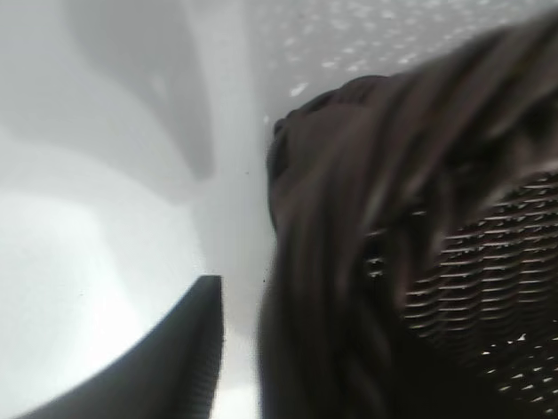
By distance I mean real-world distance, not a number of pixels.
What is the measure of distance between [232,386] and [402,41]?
14.2 cm

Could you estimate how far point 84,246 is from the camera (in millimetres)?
148

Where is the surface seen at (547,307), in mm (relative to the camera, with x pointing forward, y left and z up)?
(197, -114, -42)

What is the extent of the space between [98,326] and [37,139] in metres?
0.07

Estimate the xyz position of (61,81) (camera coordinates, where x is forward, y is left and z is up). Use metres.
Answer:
(0.129, 0.061, 0.036)

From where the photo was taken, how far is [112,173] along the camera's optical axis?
0.14 meters

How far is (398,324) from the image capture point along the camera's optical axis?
96 millimetres

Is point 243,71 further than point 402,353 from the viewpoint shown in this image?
Yes

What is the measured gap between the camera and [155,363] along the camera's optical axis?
71mm

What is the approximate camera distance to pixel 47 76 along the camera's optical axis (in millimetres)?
128

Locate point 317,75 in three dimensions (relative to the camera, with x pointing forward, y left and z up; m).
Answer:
(0.146, -0.012, 0.043)

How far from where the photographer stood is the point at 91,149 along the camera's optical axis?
0.14m

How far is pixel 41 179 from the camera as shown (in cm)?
13.8

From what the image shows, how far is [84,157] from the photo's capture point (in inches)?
5.45

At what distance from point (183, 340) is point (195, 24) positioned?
9.3 centimetres

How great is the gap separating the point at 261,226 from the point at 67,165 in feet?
0.21

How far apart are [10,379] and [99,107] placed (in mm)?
98

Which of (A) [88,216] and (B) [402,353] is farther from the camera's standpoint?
(A) [88,216]

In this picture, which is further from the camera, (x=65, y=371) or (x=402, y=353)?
(x=65, y=371)

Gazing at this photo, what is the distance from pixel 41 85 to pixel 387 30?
0.11m

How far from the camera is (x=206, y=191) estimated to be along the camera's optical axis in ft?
0.50
